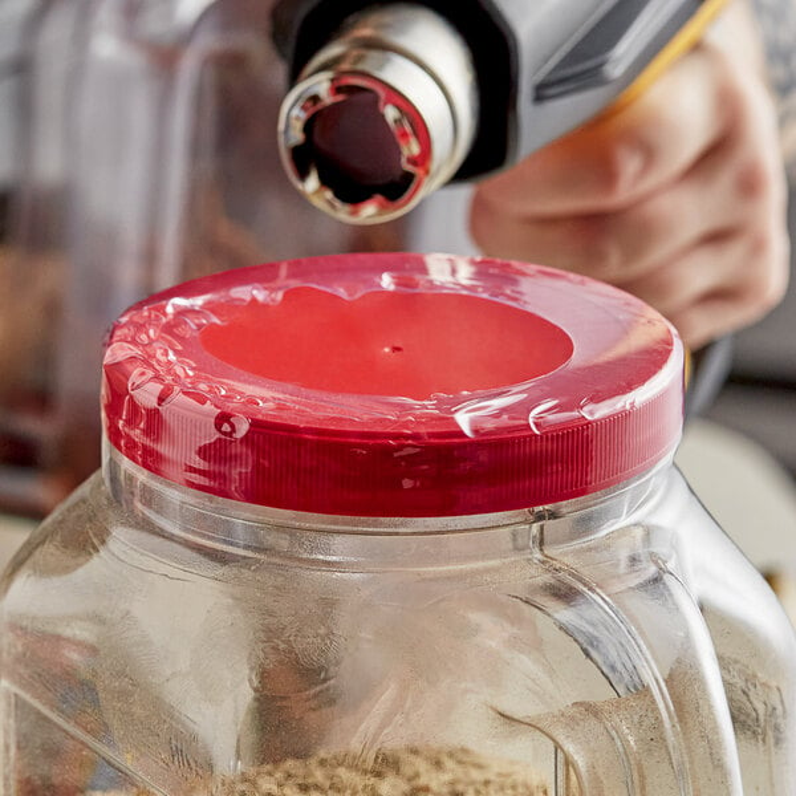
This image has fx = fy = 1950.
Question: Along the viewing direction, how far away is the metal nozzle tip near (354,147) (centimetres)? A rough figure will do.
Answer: 43 centimetres.

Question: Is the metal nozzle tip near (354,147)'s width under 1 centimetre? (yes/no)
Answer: No.

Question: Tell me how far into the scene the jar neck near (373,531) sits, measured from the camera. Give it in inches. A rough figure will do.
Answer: 14 inches.

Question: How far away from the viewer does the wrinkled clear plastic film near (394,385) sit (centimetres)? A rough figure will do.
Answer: 37 centimetres.

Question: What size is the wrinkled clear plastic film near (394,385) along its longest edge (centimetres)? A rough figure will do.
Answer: 11 centimetres.

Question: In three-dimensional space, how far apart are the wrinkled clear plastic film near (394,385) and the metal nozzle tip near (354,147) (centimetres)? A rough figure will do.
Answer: 8 centimetres.

